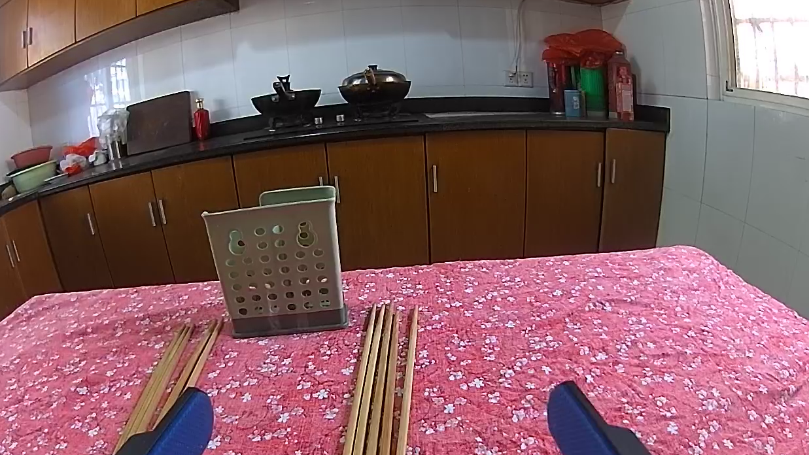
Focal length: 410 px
* **the perforated holder at (275, 253) - width:** 12.6 cm.
* **the perforated holder at (275, 253) distance from viewpoint:** 38.5 cm.
* **the chopstick at (369, 330) depth estimate:** 41.1 cm.
